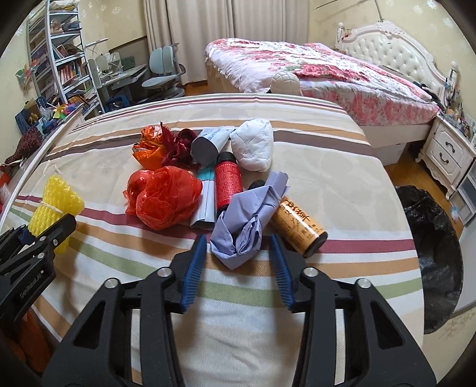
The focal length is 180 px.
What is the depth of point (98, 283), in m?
0.105
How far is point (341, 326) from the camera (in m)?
0.083
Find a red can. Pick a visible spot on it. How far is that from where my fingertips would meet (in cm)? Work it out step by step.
Where the fingertips would meet: at (240, 243), depth ≈ 12.9 cm
Red can: at (228, 185), depth ≈ 14.4 cm
Ahead = object depth - fingertip depth = 14.4 - 12.9 = 1.5 cm
Right of the fingertips ≈ -1.0 cm
Down from the fingertips ≈ -4.2 cm
Distance = √(ahead² + right² + down²) = √(1.5² + (-1.0)² + (-4.2)²) = 4.6 cm
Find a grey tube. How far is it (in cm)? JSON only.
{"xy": [208, 146], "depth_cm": 16.6}
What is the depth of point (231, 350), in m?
0.081
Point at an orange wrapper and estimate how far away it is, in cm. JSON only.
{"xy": [149, 146], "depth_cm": 18.3}
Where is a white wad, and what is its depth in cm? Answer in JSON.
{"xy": [256, 144], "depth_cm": 15.9}
